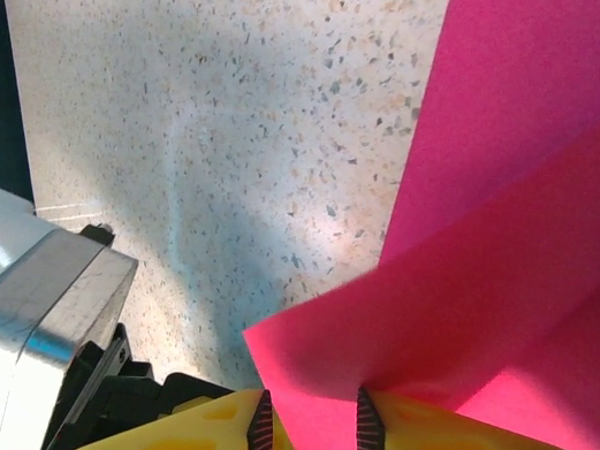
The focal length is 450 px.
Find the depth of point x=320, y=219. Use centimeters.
14.0 cm.

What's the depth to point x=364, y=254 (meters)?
0.127 m.

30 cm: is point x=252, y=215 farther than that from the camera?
No.

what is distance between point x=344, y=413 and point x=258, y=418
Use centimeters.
3.5 cm.

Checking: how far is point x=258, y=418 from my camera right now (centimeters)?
7.5 cm.

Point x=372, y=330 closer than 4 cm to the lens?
No.

